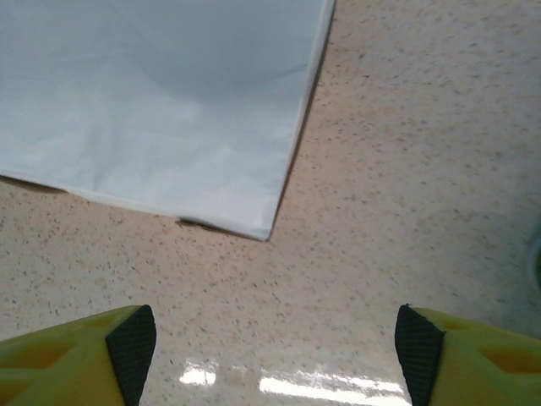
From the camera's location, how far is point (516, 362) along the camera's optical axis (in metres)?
0.068

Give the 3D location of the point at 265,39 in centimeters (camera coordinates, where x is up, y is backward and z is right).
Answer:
(10.1, -20.3, -0.3)

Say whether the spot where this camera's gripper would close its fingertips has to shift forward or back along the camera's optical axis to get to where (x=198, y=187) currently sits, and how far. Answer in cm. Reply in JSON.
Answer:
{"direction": "forward", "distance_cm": 11.2}

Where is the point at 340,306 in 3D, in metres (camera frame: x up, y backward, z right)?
(-0.085, -0.268, 0.057)

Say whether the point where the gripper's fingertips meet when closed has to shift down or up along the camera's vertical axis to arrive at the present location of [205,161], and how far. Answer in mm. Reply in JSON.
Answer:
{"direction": "up", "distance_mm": 59}

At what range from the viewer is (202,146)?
20.4cm

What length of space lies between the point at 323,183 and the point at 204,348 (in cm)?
16.6

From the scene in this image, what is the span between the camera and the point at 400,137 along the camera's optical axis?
26.6 cm

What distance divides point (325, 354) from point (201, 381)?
0.340 feet

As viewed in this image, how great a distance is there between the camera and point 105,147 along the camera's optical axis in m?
0.205

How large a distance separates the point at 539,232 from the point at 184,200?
0.285 metres

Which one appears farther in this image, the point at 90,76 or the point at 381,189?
the point at 381,189

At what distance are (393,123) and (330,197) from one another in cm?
7.9

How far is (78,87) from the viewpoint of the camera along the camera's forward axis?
203mm

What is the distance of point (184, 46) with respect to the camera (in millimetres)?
203

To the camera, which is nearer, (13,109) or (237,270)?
(13,109)

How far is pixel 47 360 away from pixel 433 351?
8.5 cm

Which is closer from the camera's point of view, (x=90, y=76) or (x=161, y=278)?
(x=90, y=76)

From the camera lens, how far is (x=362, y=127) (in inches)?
10.44

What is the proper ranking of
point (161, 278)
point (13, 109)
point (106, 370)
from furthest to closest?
1. point (161, 278)
2. point (13, 109)
3. point (106, 370)

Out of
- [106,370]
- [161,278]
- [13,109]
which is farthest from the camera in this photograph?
[161,278]

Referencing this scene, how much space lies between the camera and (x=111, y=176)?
20.7cm

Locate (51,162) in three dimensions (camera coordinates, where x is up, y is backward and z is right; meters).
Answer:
(0.025, -0.206, -0.139)

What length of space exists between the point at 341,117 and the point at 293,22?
87 mm

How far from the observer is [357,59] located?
26.4cm

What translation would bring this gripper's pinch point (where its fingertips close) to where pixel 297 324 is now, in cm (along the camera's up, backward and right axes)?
(-6.5, -17.5, 2.1)

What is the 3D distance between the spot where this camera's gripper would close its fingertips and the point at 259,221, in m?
0.115
